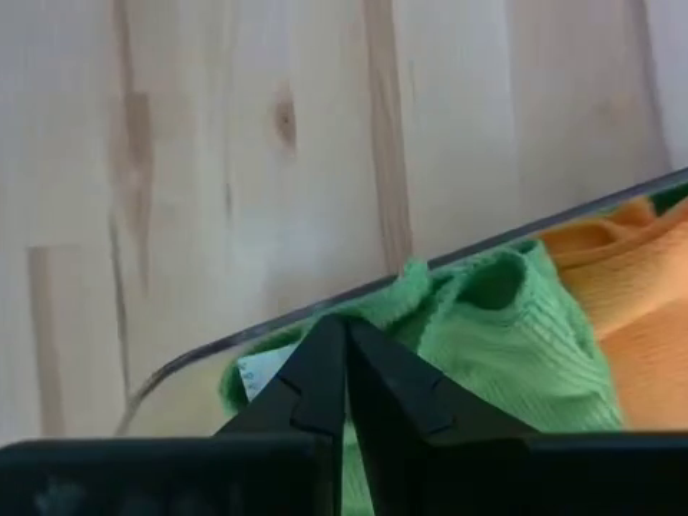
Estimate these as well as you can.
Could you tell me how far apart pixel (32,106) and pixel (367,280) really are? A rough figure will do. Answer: ~18 cm
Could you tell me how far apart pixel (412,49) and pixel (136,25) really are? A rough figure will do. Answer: ~13 cm
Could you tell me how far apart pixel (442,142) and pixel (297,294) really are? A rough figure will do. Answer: ~9 cm
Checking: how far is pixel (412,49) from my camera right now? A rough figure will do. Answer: ~20 cm
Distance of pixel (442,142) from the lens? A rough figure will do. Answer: ~20 cm
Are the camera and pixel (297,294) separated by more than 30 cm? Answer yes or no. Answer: No
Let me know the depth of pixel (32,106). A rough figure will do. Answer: ~21 cm
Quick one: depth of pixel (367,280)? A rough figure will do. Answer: ~20 cm
